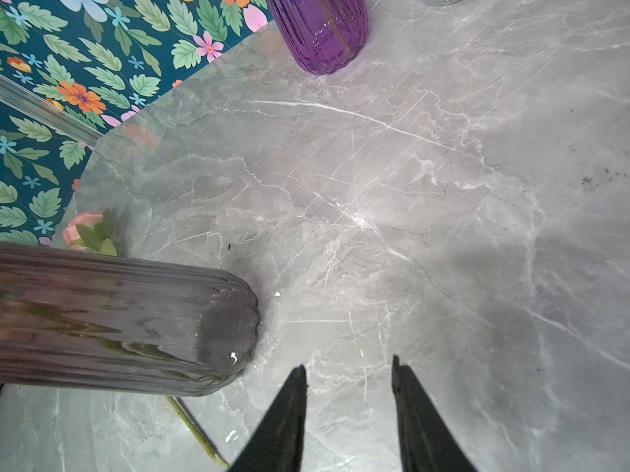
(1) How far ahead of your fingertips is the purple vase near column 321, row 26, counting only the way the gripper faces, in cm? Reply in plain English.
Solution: Along the gripper's pointing direction, the purple vase near column 321, row 26 lies ahead of the fingertips by 31.0 centimeters.
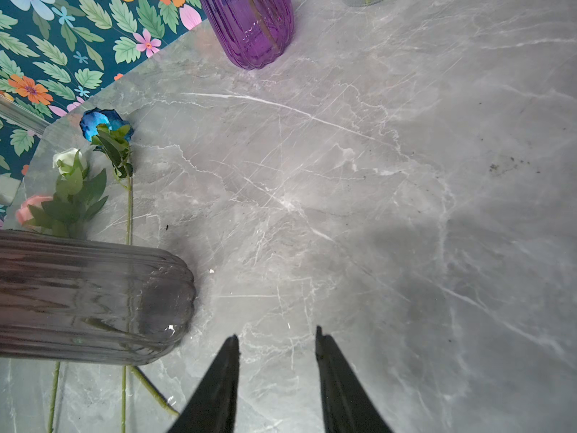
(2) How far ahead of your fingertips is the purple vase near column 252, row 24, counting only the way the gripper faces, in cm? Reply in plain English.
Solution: Along the gripper's pointing direction, the purple vase near column 252, row 24 lies ahead of the fingertips by 31.2 centimeters.
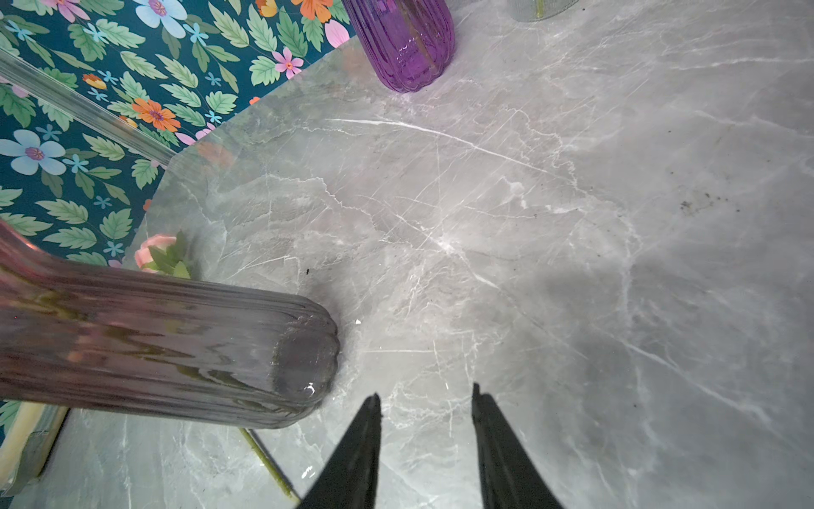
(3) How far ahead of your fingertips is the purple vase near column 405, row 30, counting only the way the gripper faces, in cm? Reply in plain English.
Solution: Along the gripper's pointing direction, the purple vase near column 405, row 30 lies ahead of the fingertips by 31.3 centimeters.
